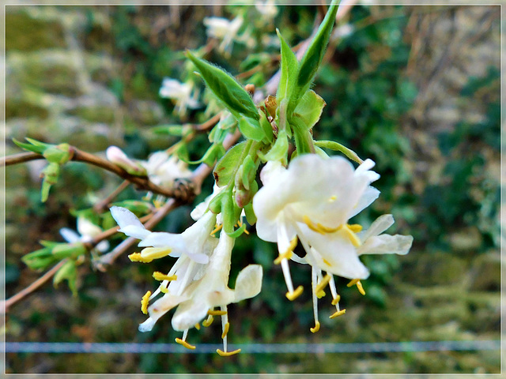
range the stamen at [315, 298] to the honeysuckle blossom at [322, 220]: 1.6 cm
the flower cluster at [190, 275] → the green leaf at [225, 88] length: 2.8 cm
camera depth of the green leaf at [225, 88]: 6.3 cm
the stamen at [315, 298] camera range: 6.8 cm
